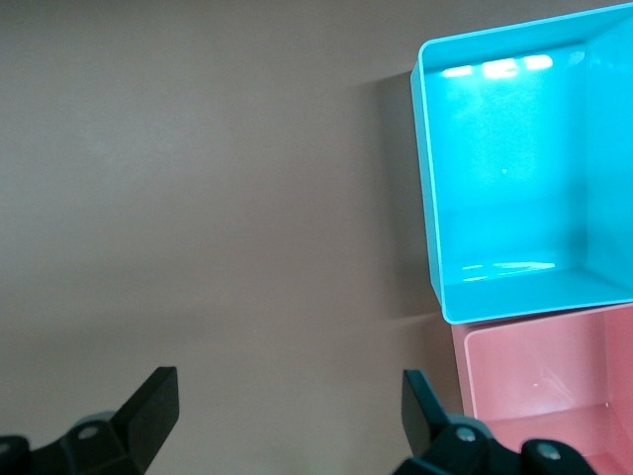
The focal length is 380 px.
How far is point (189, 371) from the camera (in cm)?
60.3
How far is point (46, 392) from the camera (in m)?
0.621
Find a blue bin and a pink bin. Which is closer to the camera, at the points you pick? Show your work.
Blue bin: at (524, 106), depth ≈ 49.5 cm
Pink bin: at (552, 376), depth ≈ 58.1 cm
Compare the depths: 49.5 < 58.1
Answer: blue bin
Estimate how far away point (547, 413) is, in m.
0.597
